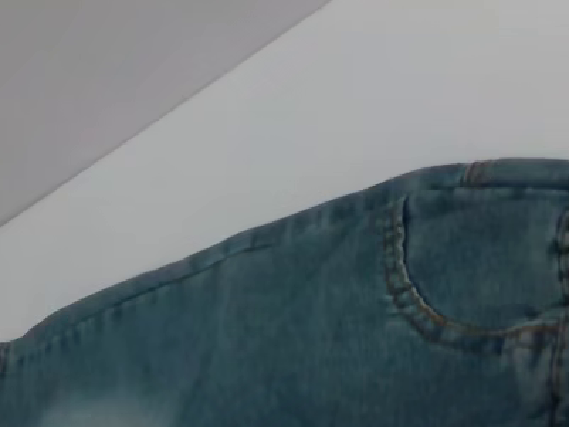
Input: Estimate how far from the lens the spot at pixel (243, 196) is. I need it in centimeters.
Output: 47.9 centimeters, roughly.
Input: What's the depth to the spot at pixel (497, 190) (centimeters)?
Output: Depth: 32.2 centimeters.
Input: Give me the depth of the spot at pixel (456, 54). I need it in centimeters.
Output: The depth is 40.2 centimeters.
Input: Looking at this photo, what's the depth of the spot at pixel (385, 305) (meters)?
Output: The spot at pixel (385, 305) sits about 0.341 meters away.
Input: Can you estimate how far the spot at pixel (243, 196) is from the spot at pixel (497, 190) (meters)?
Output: It's about 0.187 meters.
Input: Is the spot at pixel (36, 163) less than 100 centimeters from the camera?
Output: Yes
